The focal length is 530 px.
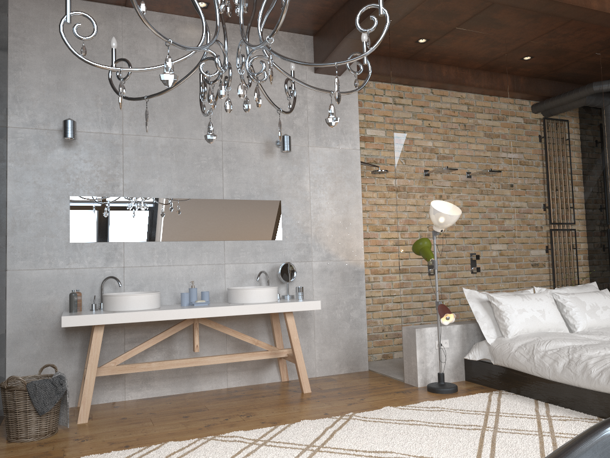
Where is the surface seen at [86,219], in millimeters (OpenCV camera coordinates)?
(-1802, -81, 4348)

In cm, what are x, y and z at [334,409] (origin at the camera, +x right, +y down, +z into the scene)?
(22, 133, 391)

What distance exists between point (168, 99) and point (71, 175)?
1.06 m

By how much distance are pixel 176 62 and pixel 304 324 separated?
3.17m

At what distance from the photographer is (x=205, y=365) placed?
4.65m

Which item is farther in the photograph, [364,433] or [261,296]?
[261,296]

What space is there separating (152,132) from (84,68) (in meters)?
0.75

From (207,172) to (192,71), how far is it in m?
2.21

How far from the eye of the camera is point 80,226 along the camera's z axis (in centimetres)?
432

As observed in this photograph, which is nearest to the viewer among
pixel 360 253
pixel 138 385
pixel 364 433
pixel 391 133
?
pixel 364 433

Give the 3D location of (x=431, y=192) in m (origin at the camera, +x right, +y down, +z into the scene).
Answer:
(1.19, -0.34, 4.97)

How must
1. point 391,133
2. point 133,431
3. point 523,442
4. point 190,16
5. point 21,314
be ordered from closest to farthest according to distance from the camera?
point 523,442, point 133,431, point 21,314, point 190,16, point 391,133

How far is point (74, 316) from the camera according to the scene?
3750mm

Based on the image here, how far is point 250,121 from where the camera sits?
4978mm

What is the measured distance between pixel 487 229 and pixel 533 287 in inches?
32.0

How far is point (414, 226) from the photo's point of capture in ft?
16.0

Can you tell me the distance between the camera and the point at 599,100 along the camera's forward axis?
19.6 ft

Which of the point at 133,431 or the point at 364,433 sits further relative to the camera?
the point at 133,431

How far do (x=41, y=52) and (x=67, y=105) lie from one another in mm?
460

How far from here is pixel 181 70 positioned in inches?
187

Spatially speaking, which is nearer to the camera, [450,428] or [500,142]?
[450,428]

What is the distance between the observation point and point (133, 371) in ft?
13.6

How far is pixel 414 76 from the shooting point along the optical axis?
4990mm
